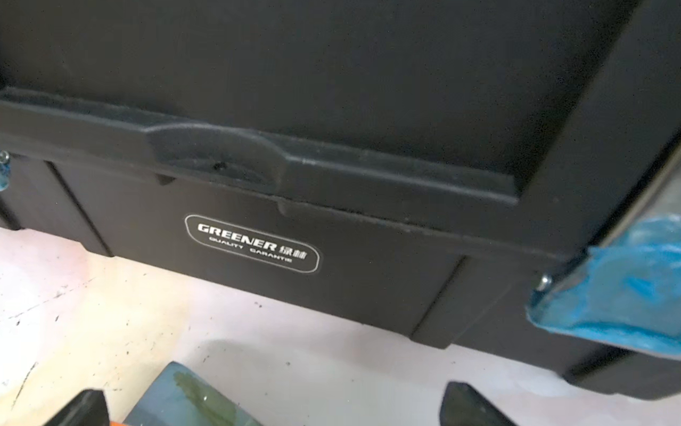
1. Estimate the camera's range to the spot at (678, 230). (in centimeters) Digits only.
9.8
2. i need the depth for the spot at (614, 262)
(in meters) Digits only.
0.102
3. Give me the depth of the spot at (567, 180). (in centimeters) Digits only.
9.5
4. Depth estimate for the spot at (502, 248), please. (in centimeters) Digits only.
11.1
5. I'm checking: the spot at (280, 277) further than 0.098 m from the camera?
yep
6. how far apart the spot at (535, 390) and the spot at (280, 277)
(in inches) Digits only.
5.0
